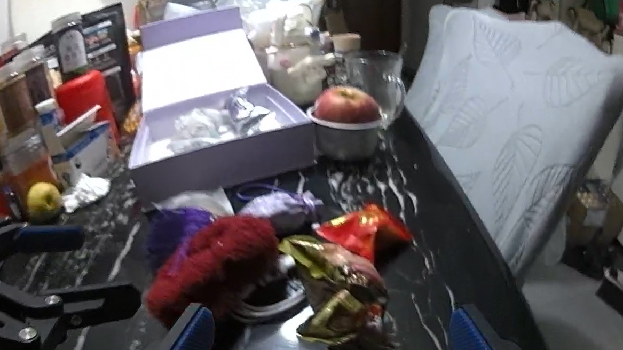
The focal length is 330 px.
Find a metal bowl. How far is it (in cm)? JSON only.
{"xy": [340, 142], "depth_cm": 38.0}
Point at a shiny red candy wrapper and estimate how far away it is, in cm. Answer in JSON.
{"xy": [370, 231], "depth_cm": 26.0}
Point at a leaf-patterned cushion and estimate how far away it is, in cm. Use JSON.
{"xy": [518, 103], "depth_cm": 42.6}
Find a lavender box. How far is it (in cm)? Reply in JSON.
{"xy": [198, 57], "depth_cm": 55.6}
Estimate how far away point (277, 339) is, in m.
0.22
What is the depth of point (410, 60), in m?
3.62
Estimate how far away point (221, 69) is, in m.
0.54
